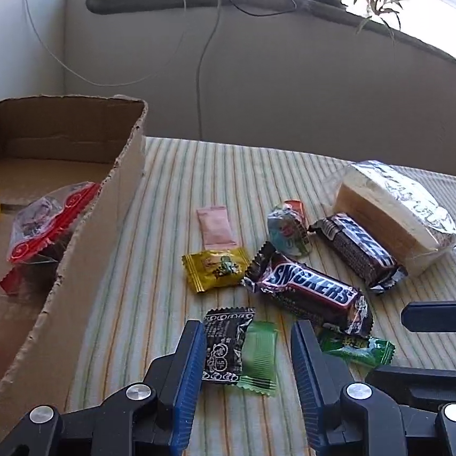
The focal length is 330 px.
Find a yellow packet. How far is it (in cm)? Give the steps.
Position in the image: (211, 267)
Edges: (213, 250), (222, 286)
Span in pixels = √((222 - 213)² + (286 - 250)²) = 37 px
Physical span ≈ 2.3 cm
Distance from the camera = focal length × physical span / span in pixels = 330 × 2.3 / 37 = 20.5 cm
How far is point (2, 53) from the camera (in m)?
0.304
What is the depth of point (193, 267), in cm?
19.5
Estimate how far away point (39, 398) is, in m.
0.089
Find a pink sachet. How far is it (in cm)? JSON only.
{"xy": [217, 236], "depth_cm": 22.3}
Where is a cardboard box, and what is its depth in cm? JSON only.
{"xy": [21, 147], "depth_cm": 24.8}
